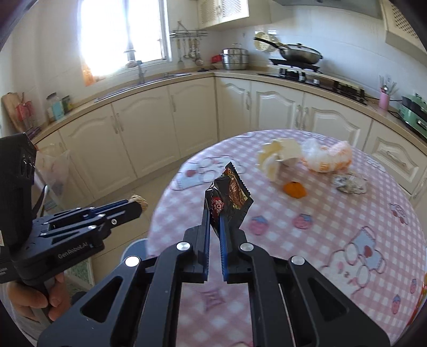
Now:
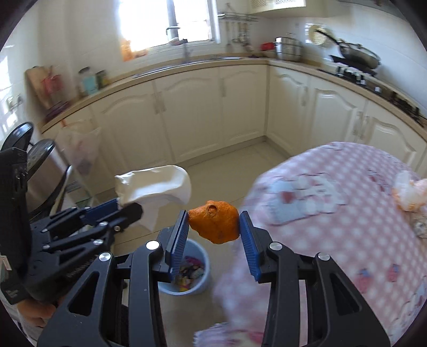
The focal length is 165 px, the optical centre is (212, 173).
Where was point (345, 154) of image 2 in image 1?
[255, 139]
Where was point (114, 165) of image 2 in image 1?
[84, 185]
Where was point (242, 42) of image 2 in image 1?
[192, 57]
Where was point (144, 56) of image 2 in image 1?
[103, 80]
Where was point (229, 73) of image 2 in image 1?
[178, 89]
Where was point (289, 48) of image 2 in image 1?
[236, 57]
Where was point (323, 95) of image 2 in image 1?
[265, 96]
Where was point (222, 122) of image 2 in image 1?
[176, 135]
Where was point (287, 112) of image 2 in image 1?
[235, 117]
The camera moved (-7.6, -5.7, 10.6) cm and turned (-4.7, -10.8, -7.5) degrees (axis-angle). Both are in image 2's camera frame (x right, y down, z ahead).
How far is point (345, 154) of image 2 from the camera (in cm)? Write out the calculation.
In image 1: (255, 139)
Lens distortion: too large to triangulate
Depth ≈ 24.6 cm
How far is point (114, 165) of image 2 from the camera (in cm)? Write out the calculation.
In image 1: (84, 185)
Lens distortion: too large to triangulate
Depth ≈ 105.3 cm
